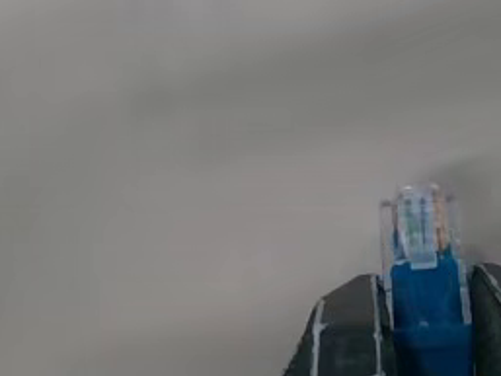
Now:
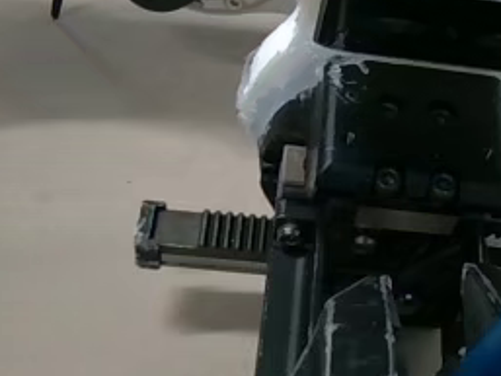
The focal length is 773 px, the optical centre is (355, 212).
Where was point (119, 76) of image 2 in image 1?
out of view
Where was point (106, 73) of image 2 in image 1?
out of view
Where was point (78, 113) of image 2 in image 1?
out of view
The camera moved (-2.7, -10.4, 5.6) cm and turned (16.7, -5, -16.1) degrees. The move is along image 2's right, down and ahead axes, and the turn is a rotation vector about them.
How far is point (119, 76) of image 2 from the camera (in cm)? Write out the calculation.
Same point in image 1: out of view, so can't triangulate
Depth ≈ 22.7 cm
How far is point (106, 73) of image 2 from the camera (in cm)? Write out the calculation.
Same point in image 1: out of view, so can't triangulate
Depth ≈ 22.8 cm
